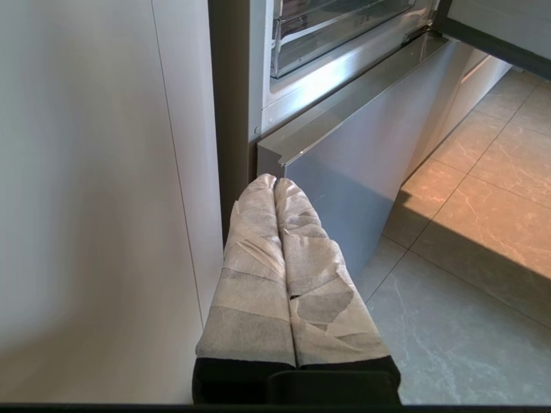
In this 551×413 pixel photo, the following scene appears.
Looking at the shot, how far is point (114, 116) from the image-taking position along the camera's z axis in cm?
33.1

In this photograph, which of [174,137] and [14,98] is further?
[174,137]

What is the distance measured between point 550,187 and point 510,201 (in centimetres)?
23.0

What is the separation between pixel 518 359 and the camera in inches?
45.63

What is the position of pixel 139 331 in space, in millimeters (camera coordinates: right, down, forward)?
(-204, 186, 541)

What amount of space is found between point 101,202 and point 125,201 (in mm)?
30

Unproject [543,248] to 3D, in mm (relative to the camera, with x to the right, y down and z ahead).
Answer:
(971, 155, 1470)

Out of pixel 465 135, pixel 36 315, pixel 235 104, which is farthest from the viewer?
pixel 465 135

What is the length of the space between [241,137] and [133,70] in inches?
7.55

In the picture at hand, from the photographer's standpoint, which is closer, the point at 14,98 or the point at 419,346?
the point at 14,98

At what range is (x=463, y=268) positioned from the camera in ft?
4.53

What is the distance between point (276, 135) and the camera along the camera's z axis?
1.695 ft

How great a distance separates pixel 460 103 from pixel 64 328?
5.563 feet

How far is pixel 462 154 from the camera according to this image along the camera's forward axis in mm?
1844

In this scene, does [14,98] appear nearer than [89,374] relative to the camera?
Yes

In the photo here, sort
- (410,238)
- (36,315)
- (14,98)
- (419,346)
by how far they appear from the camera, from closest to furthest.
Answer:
(14,98) < (36,315) < (419,346) < (410,238)

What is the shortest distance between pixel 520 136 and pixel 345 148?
175.9 centimetres

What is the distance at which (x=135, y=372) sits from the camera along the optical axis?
592mm

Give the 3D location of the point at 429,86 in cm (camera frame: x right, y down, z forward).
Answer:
(32.7, -25.8, 84.5)

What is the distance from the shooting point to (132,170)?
0.38m

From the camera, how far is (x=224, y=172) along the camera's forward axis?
54.9 centimetres

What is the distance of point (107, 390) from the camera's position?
0.55 metres

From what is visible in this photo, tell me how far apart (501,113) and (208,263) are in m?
2.08
